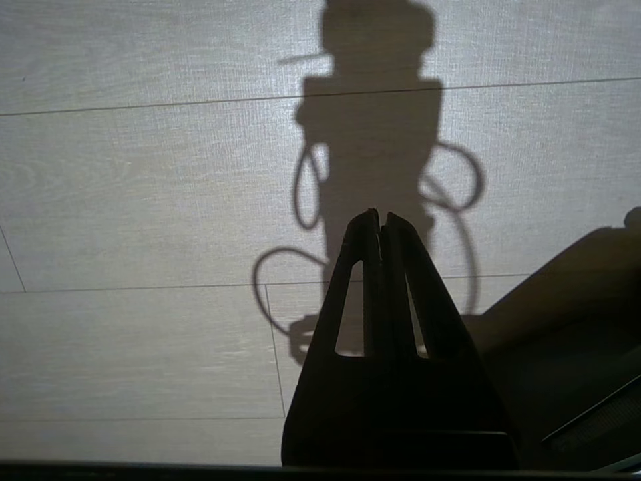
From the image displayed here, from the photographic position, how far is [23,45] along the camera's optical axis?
41.7 cm

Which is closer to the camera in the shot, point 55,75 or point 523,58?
point 523,58

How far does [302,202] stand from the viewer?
45.1 centimetres

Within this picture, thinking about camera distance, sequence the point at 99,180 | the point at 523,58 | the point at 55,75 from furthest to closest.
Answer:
the point at 99,180 → the point at 55,75 → the point at 523,58

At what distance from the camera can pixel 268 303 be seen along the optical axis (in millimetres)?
501

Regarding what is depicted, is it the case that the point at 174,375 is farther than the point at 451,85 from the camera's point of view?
Yes

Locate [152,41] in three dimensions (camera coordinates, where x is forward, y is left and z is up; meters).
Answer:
(0.405, 0.153, 0.182)

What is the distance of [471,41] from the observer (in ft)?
1.253

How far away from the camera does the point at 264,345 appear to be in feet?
1.722

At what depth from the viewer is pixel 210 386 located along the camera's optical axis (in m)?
0.558

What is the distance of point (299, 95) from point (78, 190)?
0.838ft

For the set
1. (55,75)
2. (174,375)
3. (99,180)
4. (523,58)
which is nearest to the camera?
(523,58)

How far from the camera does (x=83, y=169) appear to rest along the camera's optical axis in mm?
458

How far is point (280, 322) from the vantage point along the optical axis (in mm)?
509

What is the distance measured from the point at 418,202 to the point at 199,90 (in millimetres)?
240

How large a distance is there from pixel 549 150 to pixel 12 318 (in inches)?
25.18

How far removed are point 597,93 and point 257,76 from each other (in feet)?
1.037

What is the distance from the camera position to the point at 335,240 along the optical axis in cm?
46.4

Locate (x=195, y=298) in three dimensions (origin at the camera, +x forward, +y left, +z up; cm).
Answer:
(50.6, 14.3, -6.7)

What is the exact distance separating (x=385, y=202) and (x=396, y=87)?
0.112 m

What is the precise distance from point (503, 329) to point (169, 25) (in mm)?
464

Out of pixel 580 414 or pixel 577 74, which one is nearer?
pixel 580 414

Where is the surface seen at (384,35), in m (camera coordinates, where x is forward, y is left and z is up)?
(0.386, -0.058, 0.183)
